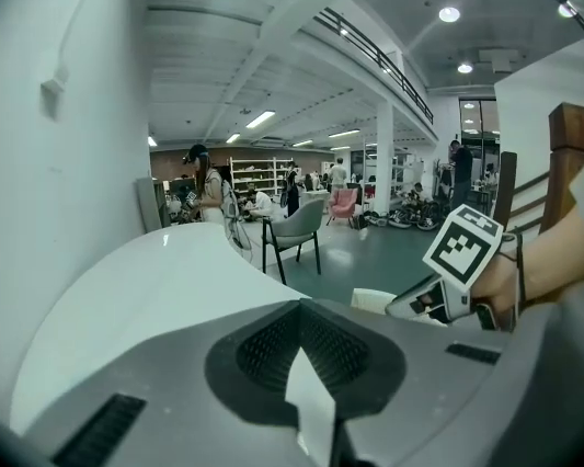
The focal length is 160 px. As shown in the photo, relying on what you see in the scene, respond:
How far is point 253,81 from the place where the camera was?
2.06 metres

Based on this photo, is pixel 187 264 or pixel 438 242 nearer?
pixel 438 242

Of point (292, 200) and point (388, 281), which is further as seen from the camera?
point (292, 200)

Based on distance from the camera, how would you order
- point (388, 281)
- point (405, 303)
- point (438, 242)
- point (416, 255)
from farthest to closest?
1. point (416, 255)
2. point (388, 281)
3. point (405, 303)
4. point (438, 242)

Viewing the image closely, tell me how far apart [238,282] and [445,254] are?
36.6cm

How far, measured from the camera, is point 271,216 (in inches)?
165.94

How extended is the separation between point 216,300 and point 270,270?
1.46m

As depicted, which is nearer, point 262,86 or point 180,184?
point 262,86

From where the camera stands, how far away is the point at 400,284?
1354 millimetres

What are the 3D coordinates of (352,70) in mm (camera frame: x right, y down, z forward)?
(822, -2228, 1576)

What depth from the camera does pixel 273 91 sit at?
246.7 cm

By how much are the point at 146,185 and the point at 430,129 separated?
23.602ft

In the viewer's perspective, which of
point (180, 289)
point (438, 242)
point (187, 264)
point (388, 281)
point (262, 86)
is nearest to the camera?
point (438, 242)

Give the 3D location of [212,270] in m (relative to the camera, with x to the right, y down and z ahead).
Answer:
(-0.201, 0.095, 0.396)

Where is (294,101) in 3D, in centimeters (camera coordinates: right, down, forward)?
(2.8, -283.3, 292.5)

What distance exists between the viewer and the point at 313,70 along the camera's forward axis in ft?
5.90

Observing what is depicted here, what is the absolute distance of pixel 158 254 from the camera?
464 mm

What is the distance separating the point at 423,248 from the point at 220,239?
8.252ft

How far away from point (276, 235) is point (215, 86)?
280.6 cm

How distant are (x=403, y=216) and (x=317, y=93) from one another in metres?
3.00

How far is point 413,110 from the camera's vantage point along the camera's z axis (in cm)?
284.2

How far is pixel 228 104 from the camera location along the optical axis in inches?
97.73

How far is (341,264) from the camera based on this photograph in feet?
5.84
